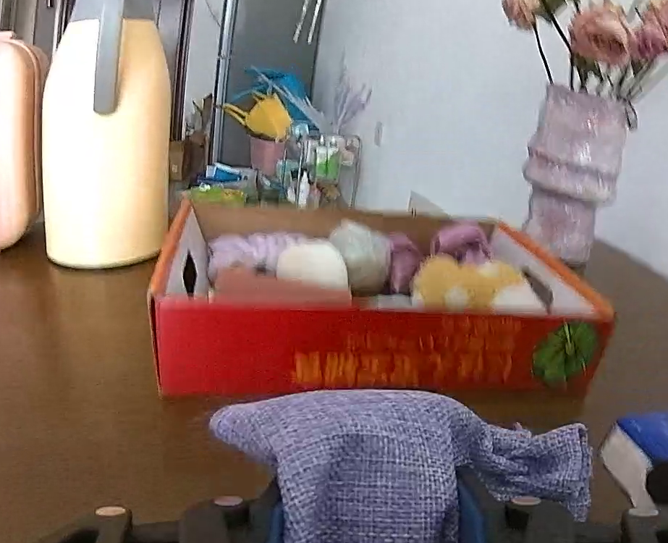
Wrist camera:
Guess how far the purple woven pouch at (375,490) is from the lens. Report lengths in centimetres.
Around 12.6 cm
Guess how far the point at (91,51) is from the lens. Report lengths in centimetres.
Around 43.7 cm
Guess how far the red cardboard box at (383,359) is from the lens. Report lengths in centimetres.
Around 34.1 cm
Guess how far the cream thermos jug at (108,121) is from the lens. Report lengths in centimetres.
Around 46.5 cm
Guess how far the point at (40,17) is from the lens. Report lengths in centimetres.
Around 348.8 cm
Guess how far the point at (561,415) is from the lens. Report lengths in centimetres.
Around 35.3 cm
